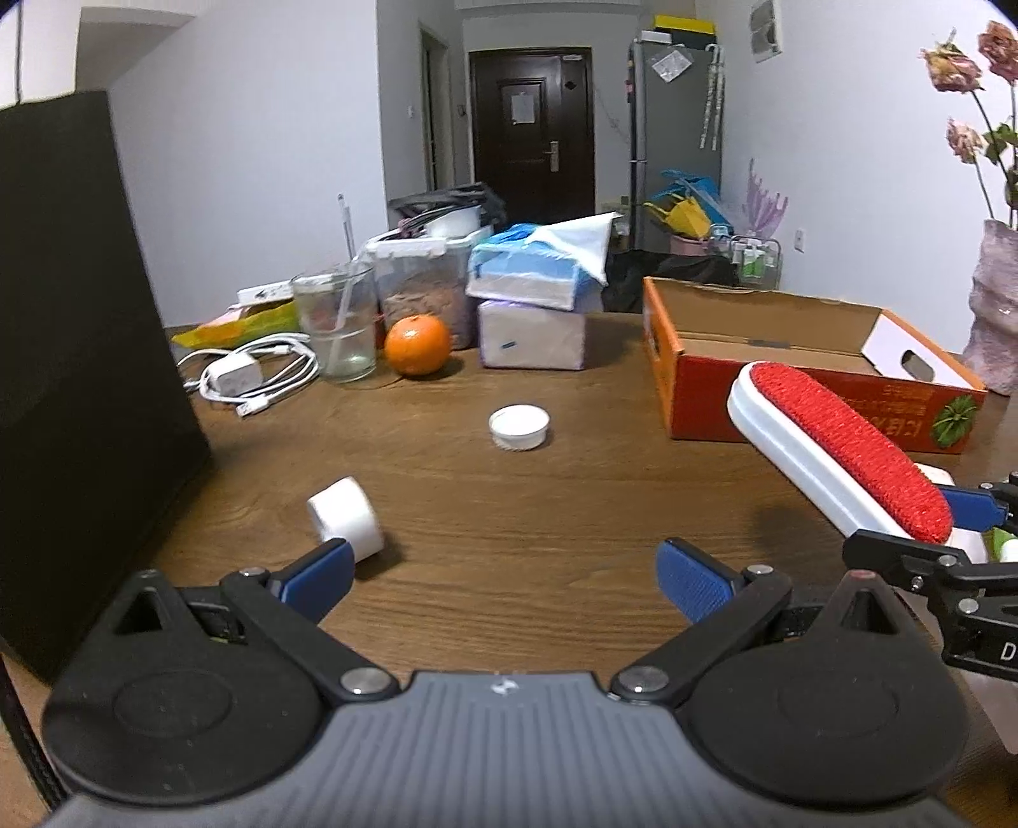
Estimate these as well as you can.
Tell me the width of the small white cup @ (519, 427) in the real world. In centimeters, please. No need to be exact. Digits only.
4
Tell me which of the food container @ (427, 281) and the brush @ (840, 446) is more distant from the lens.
food container
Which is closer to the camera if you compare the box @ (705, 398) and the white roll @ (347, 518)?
white roll
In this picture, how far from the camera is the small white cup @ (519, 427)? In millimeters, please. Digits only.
341
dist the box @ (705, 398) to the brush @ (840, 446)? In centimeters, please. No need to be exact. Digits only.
17
